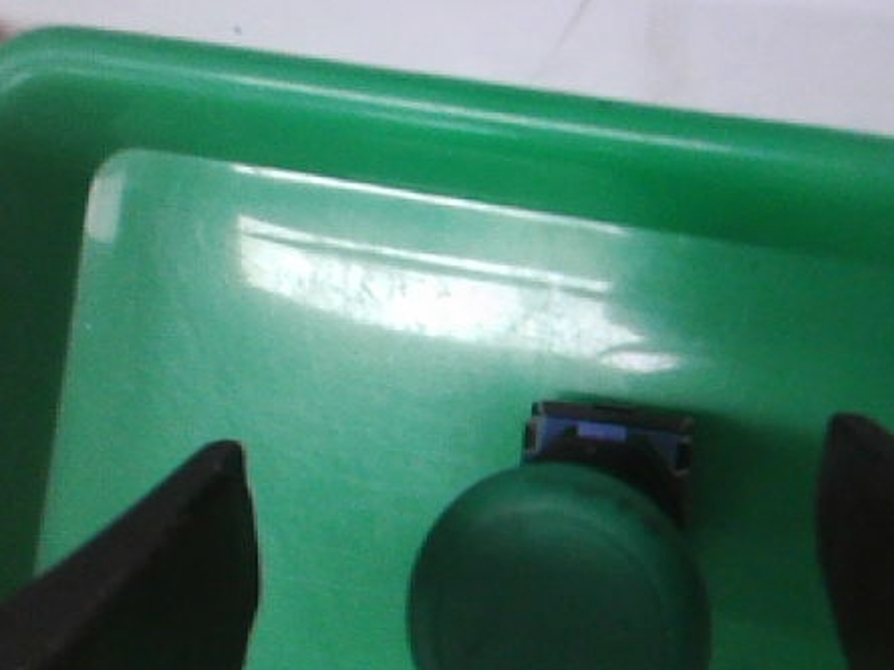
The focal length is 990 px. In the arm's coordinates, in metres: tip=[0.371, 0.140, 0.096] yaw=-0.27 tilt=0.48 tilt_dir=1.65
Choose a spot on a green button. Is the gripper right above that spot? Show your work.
Green button: at (560, 610)
Spot straight below the gripper: (559, 496)
Offset right in the image ~ 0.000 m
Offset up in the image ~ -0.014 m
Image right, in the arm's axes = (cos(yaw), sin(yaw)) = (cos(-0.27), sin(-0.27)) = (0.964, -0.267)
Image up, in the arm's axes = (-sin(yaw), cos(yaw)) = (0.267, 0.964)
Move = offset right * image right + offset up * image up = 0.000 * (0.964, -0.267) + (-0.014) * (0.267, 0.964) = (-0.004, -0.013) m
Target = tip + move = (0.371, 0.140) + (-0.004, -0.013) = (0.367, 0.127) m
Length of the move = sqrt((-0.004)**2 + (-0.013)**2) = 0.014 m
Lined up (within 0.02 m)? 0.014 < 0.02, so yes
